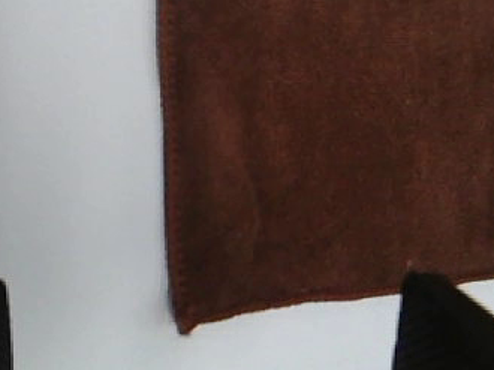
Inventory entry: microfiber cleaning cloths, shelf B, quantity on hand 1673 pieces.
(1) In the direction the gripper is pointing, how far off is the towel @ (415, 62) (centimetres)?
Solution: 13.7
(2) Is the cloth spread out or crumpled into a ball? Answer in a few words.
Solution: Spread out
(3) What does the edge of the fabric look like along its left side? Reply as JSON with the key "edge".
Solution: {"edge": "stitched"}
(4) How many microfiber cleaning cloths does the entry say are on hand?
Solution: The entry says there are 1673 pieces on hand.
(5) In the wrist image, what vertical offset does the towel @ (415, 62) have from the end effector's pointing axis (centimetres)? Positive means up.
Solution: +0.7
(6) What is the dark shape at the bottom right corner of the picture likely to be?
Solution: It is likely part of the gripper holding or carrying the camera.
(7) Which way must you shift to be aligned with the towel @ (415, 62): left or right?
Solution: right
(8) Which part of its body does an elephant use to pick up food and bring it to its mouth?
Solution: An elephant uses its trunk to pick up food and bring it to its mouth.
